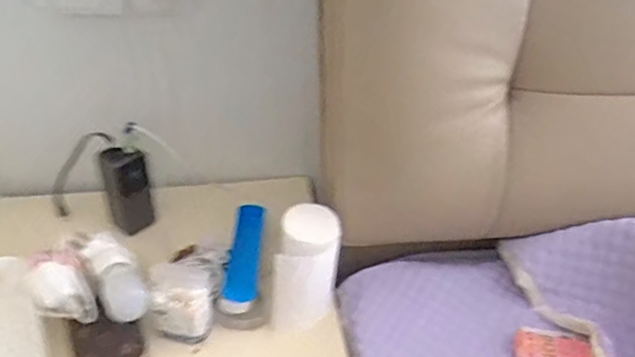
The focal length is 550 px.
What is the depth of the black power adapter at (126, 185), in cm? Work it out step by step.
Edges: (119, 147), (135, 234)
Physical size ≈ 12.8 cm
Size in the image = √((135 - 119)² + (234 - 147)²) = 88 px
Depth = focal length · physical size / size in the image = 550 · 12.8 / 88 = 80.0 cm
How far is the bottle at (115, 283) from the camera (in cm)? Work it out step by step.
Edges: (98, 232), (135, 320)
Physical size ≈ 11.6 cm
Size in the image = √((135 - 98)² + (320 - 232)²) = 95 px
Depth = focal length · physical size / size in the image = 550 · 11.6 / 95 = 67.2 cm
